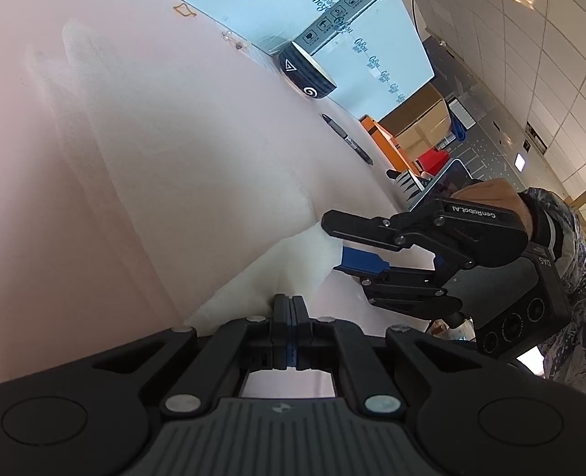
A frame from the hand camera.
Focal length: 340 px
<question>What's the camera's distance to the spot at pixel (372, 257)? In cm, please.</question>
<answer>24.1 cm</answer>
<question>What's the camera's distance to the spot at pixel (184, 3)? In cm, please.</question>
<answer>37.7 cm</answer>
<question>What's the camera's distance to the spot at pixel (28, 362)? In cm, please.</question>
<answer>6.8 cm</answer>
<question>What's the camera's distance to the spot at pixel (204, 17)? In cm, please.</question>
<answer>40.5 cm</answer>
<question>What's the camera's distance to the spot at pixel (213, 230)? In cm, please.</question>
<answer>16.7 cm</answer>
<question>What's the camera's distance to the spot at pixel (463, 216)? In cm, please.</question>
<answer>19.5 cm</answer>
